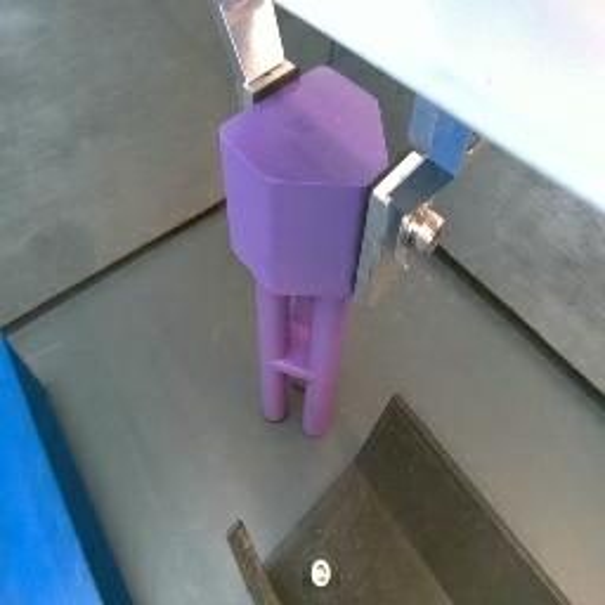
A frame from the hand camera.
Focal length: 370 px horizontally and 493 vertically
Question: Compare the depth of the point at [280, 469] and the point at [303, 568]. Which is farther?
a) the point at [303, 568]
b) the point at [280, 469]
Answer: b

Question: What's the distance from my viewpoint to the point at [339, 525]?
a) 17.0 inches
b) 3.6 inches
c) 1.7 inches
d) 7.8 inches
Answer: d

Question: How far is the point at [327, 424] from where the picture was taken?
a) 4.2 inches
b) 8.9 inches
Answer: b

